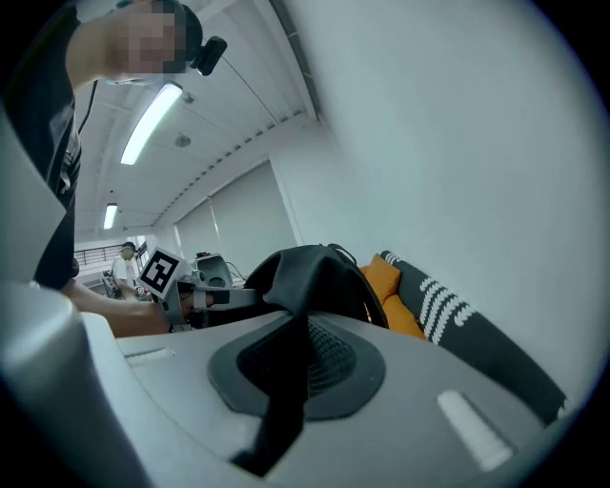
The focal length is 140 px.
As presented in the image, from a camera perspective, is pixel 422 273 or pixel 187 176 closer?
pixel 422 273

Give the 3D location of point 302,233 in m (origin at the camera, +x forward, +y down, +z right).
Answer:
(2.144, -0.106, 0.023)

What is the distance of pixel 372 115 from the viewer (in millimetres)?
558

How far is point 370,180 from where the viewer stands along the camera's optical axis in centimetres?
104.5

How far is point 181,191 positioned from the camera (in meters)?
2.594

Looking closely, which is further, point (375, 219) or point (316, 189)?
point (316, 189)

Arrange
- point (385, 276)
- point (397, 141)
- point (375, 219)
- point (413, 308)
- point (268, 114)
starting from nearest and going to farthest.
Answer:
point (397, 141) → point (413, 308) → point (385, 276) → point (375, 219) → point (268, 114)

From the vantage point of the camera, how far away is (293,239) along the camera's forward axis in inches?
92.63

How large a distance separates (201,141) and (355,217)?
251.2 cm

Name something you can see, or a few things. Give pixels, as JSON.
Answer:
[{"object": "black strap", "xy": [289, 387]}]

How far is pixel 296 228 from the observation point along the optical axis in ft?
7.082

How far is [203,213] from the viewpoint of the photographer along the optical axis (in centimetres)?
288.4

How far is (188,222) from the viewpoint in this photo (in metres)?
3.085

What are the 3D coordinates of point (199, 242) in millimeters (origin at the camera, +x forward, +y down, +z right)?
(3027, 36, -2405)

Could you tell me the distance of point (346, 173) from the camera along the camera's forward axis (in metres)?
1.843

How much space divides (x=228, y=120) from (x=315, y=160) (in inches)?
53.52

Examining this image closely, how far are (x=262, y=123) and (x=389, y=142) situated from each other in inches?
82.51

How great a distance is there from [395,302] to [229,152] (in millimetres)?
3030
